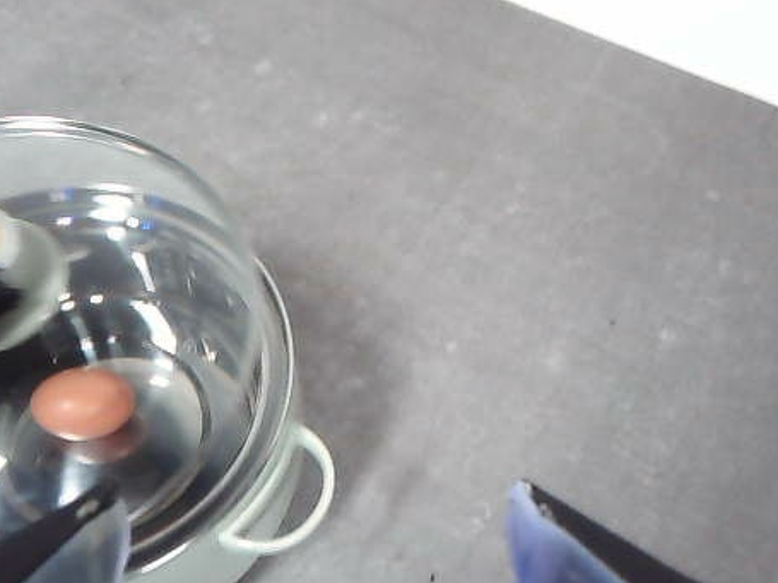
TCP lateral offset to the egg seen at (86,406):
134 mm to the left
end effector to the egg seen at (86,406) axial:
289 mm
